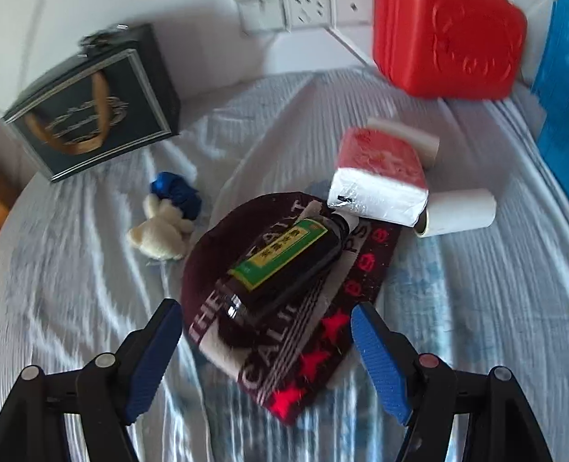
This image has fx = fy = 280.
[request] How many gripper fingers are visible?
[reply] Two gripper fingers
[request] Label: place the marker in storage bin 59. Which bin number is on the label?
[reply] The label says bin 59.
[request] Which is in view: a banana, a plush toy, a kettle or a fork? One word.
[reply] Plush
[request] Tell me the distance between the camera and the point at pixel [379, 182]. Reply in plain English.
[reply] 0.219 metres or so.
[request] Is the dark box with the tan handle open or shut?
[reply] It is shut.
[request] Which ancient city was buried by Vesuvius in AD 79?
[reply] Pompeii was buried when Vesuvius erupted in AD 79.
